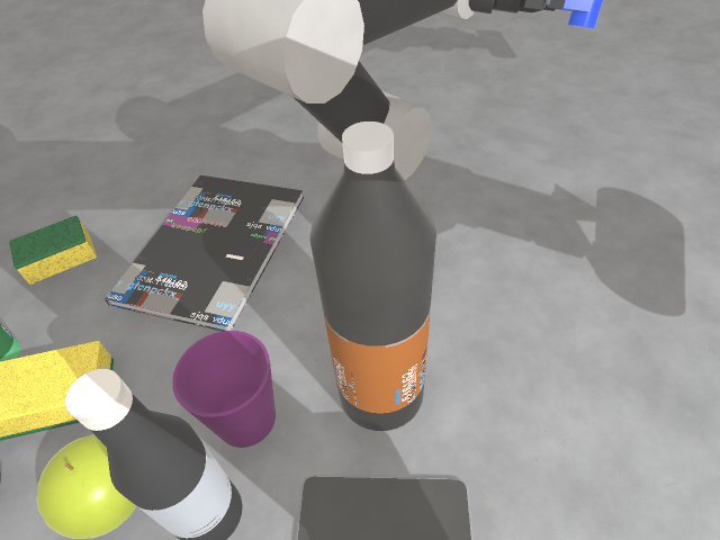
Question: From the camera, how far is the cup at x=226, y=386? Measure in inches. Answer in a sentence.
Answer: The cup at x=226, y=386 sits about 20.1in away.

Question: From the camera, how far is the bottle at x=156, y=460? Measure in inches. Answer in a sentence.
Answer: The bottle at x=156, y=460 sits about 12.7in away.

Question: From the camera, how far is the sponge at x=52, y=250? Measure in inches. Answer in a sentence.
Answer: The sponge at x=52, y=250 sits about 25.2in away.

